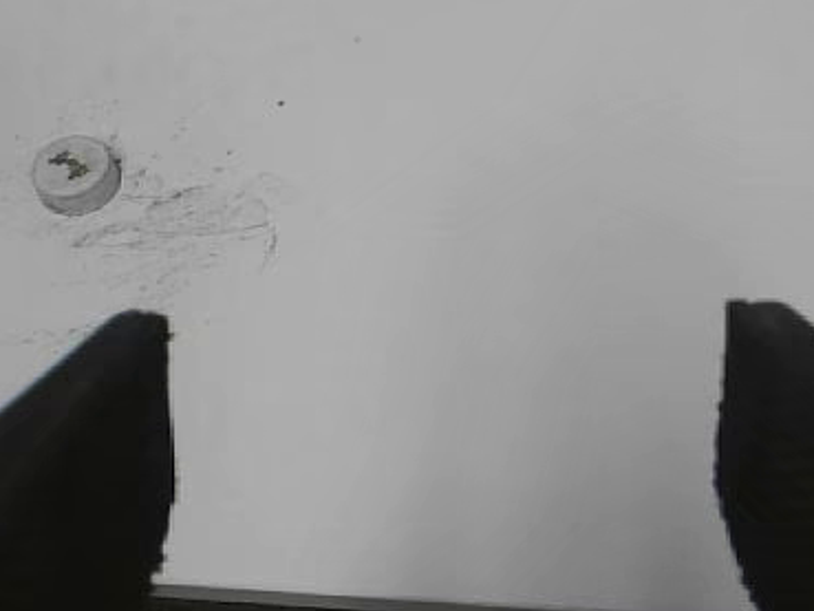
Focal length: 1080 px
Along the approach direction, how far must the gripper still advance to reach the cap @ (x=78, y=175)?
Roughly 10.5 inches ahead of the tips.
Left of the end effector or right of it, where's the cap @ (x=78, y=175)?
Left, that's it.
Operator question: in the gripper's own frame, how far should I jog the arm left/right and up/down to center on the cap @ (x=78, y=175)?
Move the gripper 5.3 inches left and 3.8 inches down.
